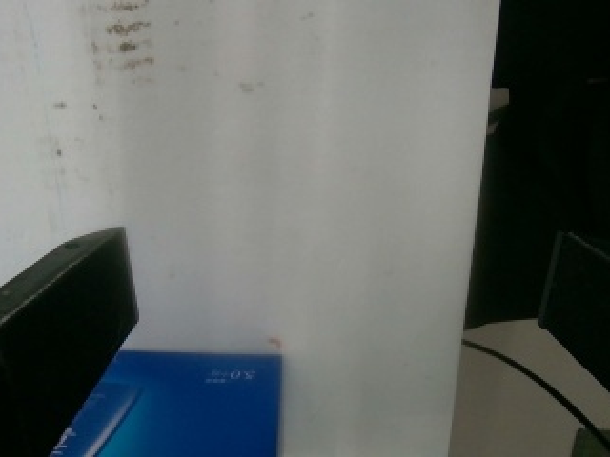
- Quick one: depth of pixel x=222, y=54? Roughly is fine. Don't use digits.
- two hundred sixty-nine millimetres
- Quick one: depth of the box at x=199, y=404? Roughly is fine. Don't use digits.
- two hundred sixty-three millimetres
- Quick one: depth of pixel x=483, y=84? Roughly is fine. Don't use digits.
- two hundred seventy-eight millimetres
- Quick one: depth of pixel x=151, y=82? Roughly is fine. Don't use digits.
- two hundred seventy-two millimetres
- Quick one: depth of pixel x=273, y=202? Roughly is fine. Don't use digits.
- two hundred ninety-three millimetres
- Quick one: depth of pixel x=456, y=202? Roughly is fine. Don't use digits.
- two hundred ninety-six millimetres
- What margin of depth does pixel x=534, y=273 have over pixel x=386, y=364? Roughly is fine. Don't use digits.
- ninety-three millimetres
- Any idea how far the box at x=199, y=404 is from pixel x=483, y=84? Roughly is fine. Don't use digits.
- two hundred eighty-one millimetres
